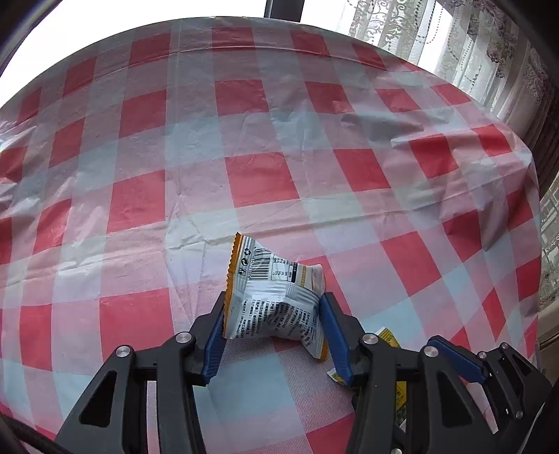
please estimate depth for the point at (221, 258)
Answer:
around 14 cm
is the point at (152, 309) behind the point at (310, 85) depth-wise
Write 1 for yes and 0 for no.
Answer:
0
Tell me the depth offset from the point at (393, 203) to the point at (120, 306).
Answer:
around -9 cm
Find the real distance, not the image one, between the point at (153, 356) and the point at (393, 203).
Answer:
around 23 cm
